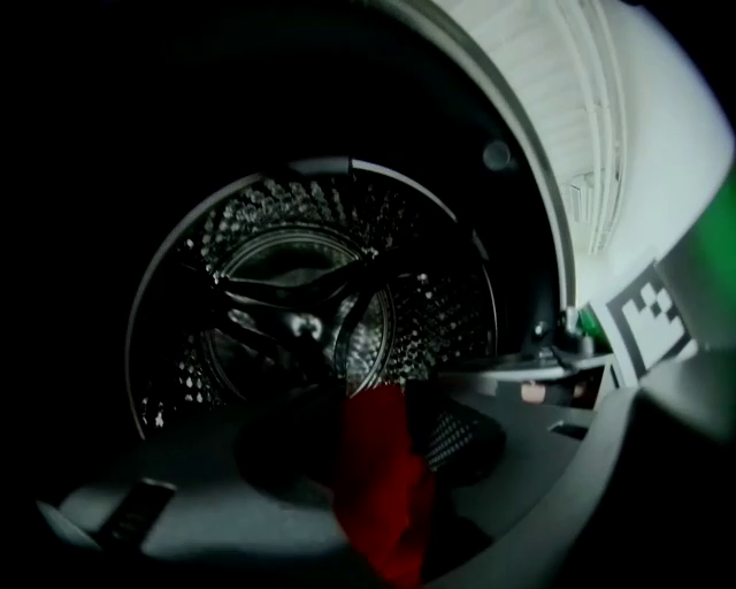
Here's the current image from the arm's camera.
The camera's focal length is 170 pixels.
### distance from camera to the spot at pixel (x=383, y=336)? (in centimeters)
56.4cm, roughly.

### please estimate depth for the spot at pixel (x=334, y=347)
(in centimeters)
Looks like 48.7cm.

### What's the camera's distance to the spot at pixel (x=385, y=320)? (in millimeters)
Maybe 567mm.

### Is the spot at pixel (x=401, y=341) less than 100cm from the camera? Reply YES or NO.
YES

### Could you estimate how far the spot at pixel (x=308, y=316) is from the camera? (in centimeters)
Estimated at 46.8cm.

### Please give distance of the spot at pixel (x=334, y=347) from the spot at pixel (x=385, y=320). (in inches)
It comes to 7.5in.

